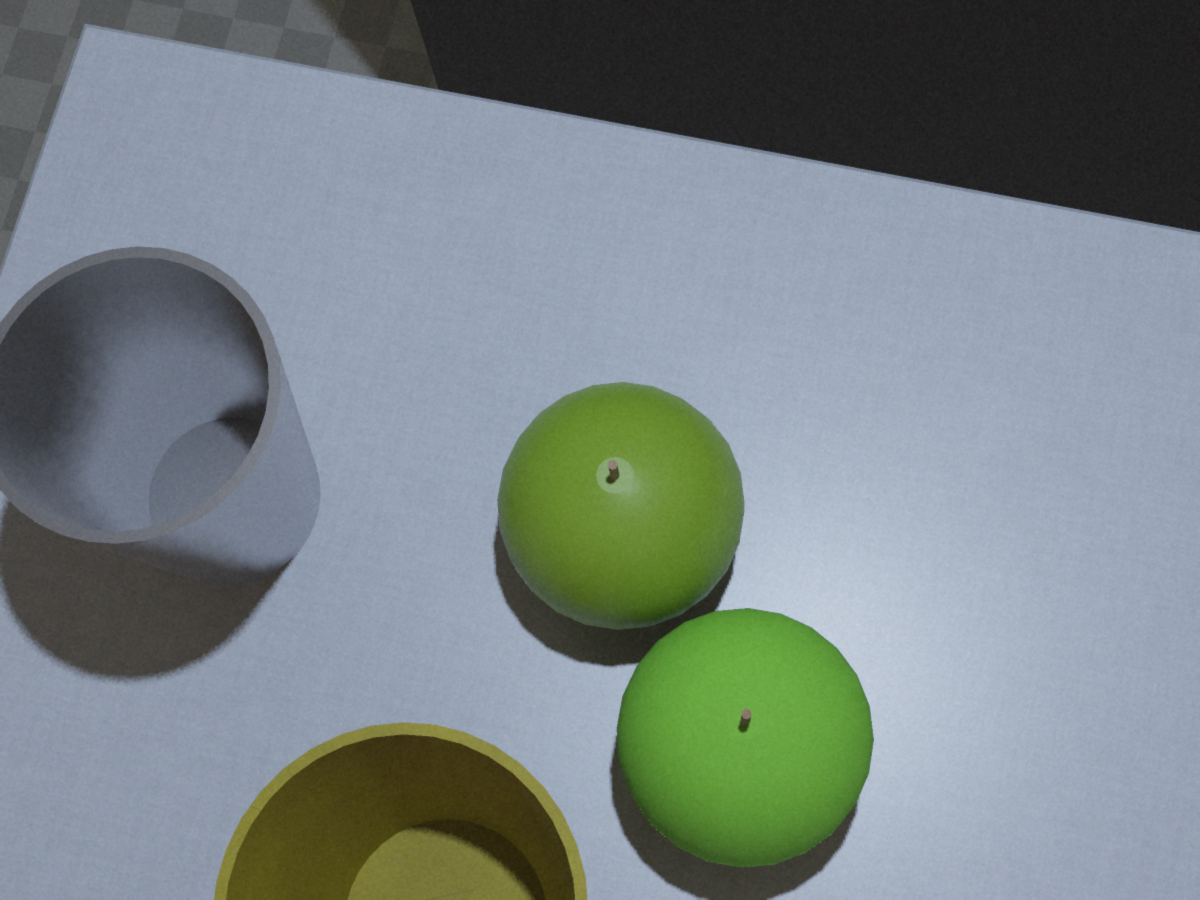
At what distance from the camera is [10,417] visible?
479 millimetres

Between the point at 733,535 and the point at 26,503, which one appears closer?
the point at 26,503

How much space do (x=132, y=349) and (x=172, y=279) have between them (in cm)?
4.0

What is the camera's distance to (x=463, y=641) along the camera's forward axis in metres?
0.547

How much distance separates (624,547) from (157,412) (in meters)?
0.154

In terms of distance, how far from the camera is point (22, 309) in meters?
0.473

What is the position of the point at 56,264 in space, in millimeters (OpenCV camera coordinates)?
(-173, -59, 590)

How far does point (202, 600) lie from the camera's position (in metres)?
0.556

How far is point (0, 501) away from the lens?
569mm

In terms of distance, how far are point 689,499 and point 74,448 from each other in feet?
0.563

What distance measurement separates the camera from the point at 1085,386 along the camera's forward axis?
1.828 ft

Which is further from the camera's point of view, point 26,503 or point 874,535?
point 874,535

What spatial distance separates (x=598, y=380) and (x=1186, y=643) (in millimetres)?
189

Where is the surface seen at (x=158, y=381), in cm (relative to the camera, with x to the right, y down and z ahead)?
(-12.8, -2.0, 53.6)

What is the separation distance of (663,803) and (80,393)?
195 millimetres

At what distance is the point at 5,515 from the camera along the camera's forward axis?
22.33 inches

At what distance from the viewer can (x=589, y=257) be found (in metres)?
0.579

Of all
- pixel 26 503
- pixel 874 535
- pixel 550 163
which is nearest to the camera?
pixel 26 503

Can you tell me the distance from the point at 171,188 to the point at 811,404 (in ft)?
0.710

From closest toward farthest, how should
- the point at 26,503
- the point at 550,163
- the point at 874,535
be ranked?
1. the point at 26,503
2. the point at 874,535
3. the point at 550,163

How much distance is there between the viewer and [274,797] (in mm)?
457

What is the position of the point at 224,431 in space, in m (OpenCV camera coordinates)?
(-0.115, -0.006, 0.566)
